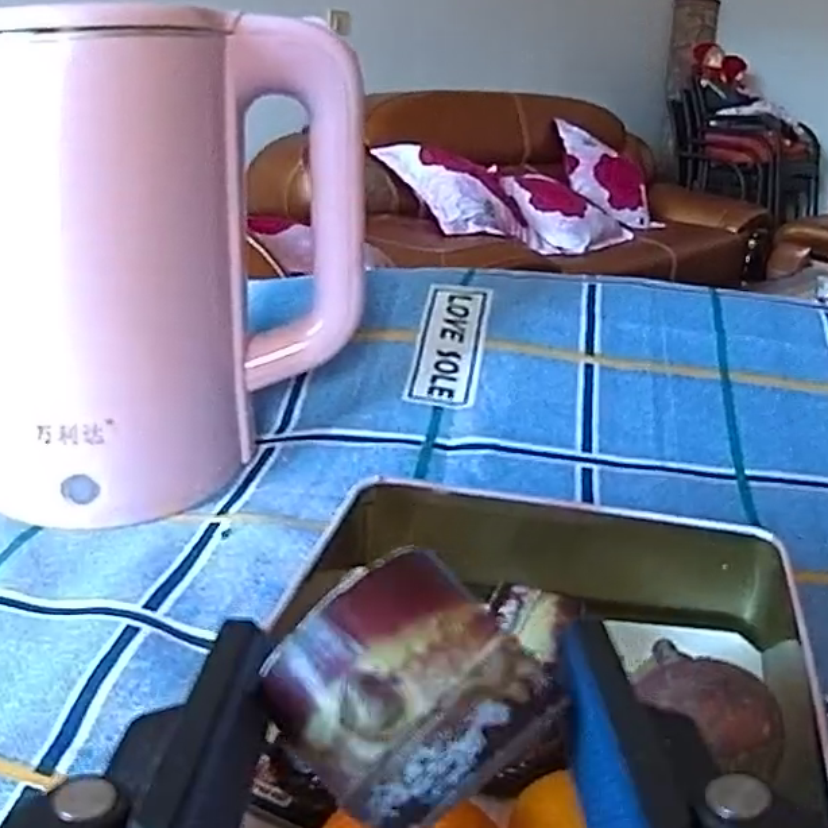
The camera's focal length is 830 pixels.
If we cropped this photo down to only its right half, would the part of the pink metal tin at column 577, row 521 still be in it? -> Yes.
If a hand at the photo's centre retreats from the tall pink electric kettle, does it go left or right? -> Right.
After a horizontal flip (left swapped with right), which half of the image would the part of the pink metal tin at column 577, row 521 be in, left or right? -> Left.
